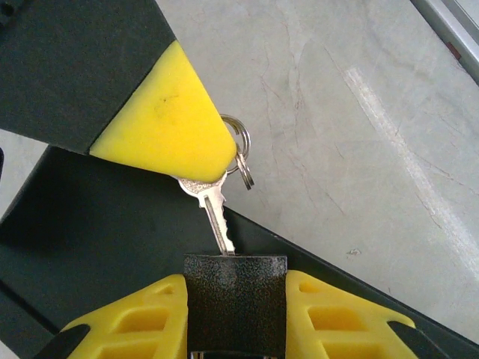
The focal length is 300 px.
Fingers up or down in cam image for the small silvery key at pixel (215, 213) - up
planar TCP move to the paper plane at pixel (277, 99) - not in view
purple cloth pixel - not in view
